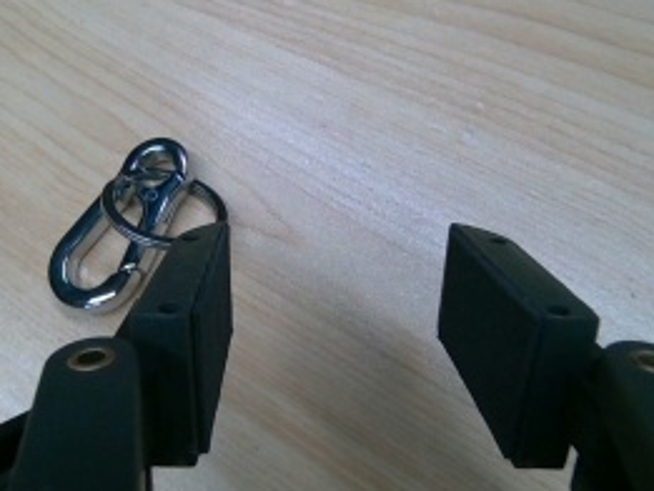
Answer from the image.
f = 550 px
Q: As seen in the photo, which lies farther from the camera: point (x=71, y=43) or the metal key clip at (x=119, y=231)?
a: point (x=71, y=43) b: the metal key clip at (x=119, y=231)
A: a
Q: Which one is closer up, point (x=91, y=261) or point (x=56, y=16)?
a: point (x=91, y=261) b: point (x=56, y=16)
A: a
Q: Of the two, point (x=161, y=251) and point (x=605, y=369), which one is farther back?
a: point (x=161, y=251) b: point (x=605, y=369)
A: a
Q: From where this photo was taken, how far away is point (x=18, y=103)?
a: 80 mm b: 152 mm
A: b
Q: Give the depth of point (x=472, y=154) relative to the camera.
a: 102 mm b: 143 mm c: 285 mm d: 202 mm
A: b
Q: How far is the metal key clip at (x=119, y=231) to point (x=71, y=43)?
a: 33 mm b: 147 mm c: 310 mm d: 70 mm
A: d
